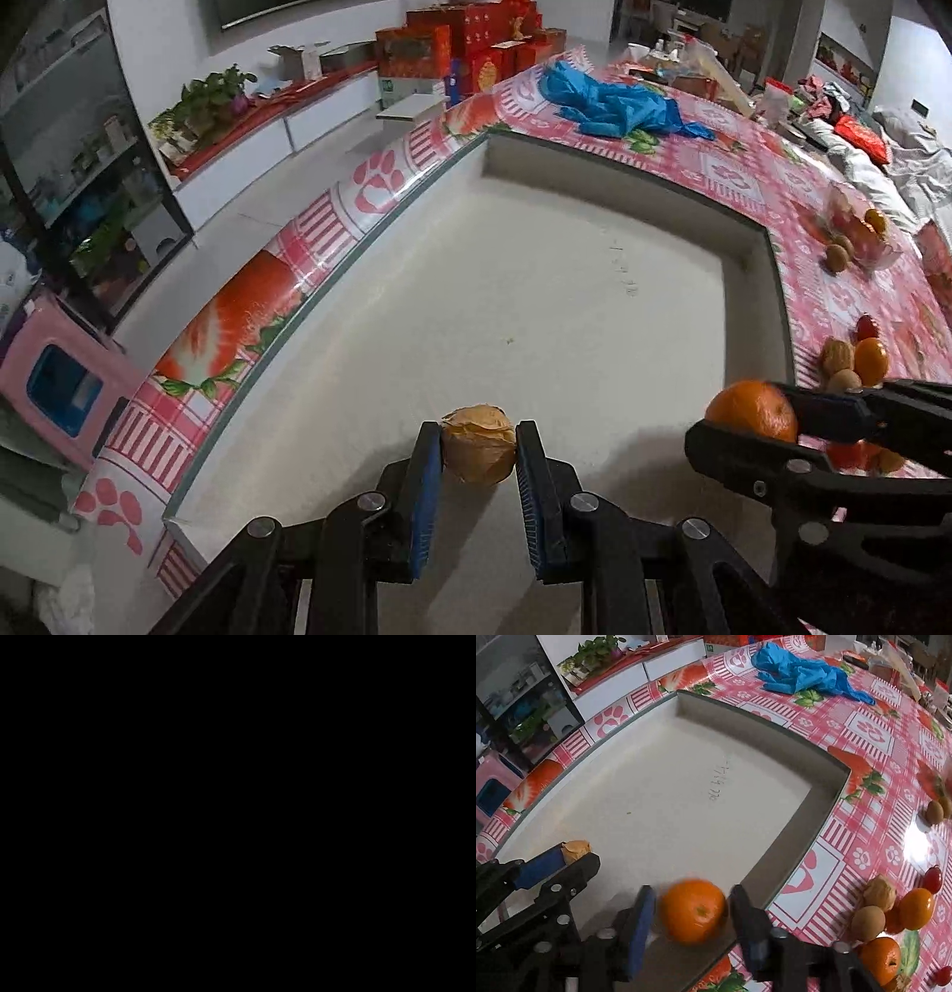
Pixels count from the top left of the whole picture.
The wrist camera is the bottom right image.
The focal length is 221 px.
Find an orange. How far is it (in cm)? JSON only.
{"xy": [693, 910], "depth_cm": 11.3}
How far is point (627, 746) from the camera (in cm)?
22.5
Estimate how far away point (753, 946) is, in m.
0.070
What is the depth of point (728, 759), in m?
0.201
